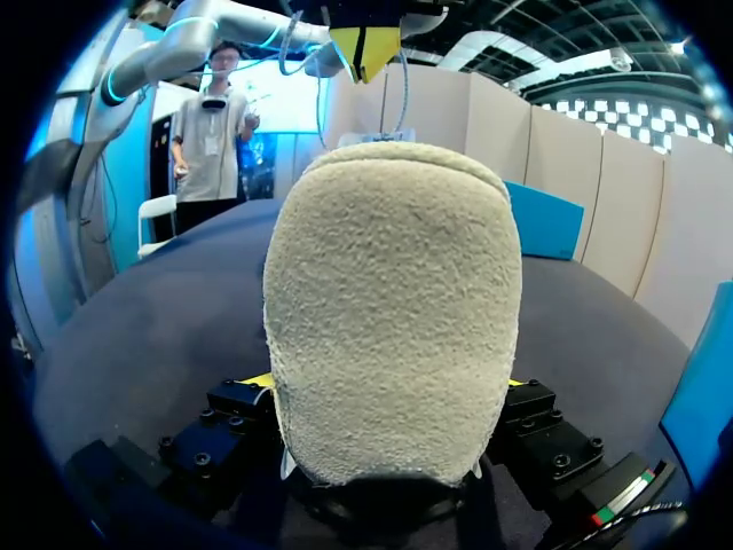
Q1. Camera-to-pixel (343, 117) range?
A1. 162 centimetres

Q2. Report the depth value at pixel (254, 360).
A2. 15 centimetres

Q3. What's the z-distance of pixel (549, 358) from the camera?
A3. 17 centimetres

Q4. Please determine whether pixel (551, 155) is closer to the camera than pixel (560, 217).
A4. no

